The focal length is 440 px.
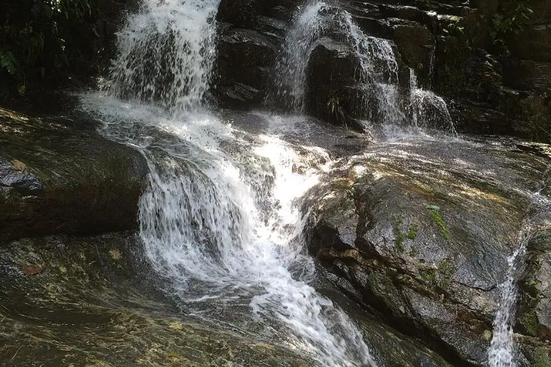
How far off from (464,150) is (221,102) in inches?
171

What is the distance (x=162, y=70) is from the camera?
8.04 metres

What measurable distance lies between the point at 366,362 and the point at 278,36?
21.8 feet

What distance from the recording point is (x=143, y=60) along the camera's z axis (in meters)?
8.07

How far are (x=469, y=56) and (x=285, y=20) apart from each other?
3.87 meters

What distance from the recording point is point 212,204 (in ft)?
16.8

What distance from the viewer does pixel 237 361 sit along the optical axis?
2849 millimetres

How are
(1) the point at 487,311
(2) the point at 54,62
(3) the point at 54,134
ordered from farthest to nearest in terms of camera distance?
(2) the point at 54,62, (3) the point at 54,134, (1) the point at 487,311

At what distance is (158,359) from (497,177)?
4969 millimetres

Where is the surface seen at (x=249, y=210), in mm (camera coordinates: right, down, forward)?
(-304, 319, 5411)

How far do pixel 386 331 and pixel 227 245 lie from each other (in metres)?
1.95

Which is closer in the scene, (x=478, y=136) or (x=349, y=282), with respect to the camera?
(x=349, y=282)

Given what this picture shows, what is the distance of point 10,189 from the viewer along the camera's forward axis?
3631mm

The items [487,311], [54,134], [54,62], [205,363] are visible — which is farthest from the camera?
[54,62]

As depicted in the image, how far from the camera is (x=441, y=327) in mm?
3865

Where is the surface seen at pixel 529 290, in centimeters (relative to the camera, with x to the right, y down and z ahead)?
(226, 94, 385)

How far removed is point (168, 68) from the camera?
26.4 feet

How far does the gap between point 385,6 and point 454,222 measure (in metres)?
6.18

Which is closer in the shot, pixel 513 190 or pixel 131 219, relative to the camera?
pixel 131 219

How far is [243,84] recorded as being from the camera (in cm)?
823

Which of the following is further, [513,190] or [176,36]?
[176,36]

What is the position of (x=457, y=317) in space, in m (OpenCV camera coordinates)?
(1.61, 1.18, 3.88)

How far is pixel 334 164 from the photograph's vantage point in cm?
610
